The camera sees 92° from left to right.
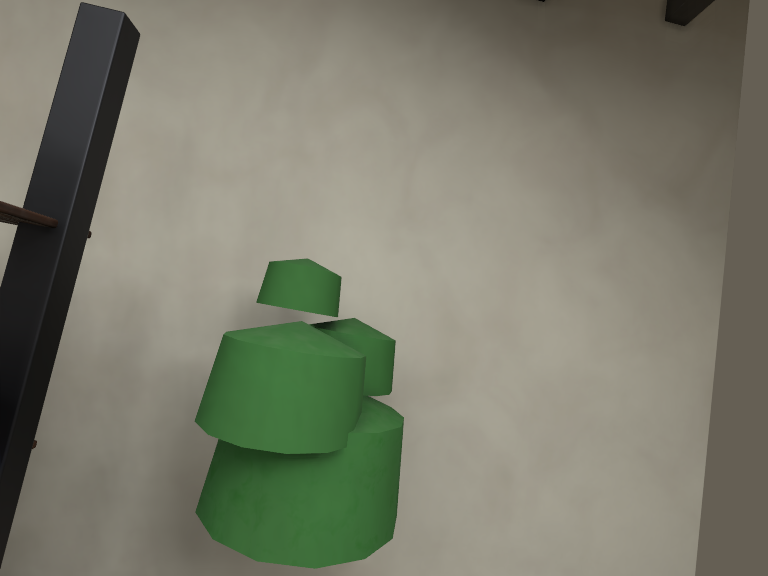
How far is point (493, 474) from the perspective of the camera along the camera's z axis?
140.7 centimetres

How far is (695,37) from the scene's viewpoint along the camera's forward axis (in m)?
1.643

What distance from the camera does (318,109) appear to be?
145.1cm

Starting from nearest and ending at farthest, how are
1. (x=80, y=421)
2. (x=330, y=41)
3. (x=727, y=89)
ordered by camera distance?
(x=80, y=421), (x=330, y=41), (x=727, y=89)

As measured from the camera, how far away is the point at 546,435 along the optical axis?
1.439 metres

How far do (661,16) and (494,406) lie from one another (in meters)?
1.843

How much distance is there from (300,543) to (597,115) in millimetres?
1831

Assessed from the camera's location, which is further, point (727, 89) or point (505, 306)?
point (727, 89)

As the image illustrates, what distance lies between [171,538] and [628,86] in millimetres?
2500

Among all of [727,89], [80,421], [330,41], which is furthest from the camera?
[727,89]

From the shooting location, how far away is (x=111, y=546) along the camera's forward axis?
4.141 ft

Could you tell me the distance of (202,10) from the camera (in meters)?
1.436

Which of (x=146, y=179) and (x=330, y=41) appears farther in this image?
(x=330, y=41)

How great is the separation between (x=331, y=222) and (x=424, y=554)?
1276mm

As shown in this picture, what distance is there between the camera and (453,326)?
143.6cm

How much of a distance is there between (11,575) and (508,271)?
6.613ft

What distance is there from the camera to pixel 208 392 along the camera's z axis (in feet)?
2.579

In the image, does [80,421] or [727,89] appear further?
[727,89]

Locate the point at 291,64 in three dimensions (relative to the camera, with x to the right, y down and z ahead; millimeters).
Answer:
(-362, -875, 1454)

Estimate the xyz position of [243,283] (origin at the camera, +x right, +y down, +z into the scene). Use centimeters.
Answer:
(-51.9, -1.7, 137.2)

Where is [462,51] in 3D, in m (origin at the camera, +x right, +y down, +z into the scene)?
(0.323, -0.973, 1.529)

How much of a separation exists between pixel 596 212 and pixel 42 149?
5.816 ft

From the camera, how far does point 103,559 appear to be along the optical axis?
4.123 feet
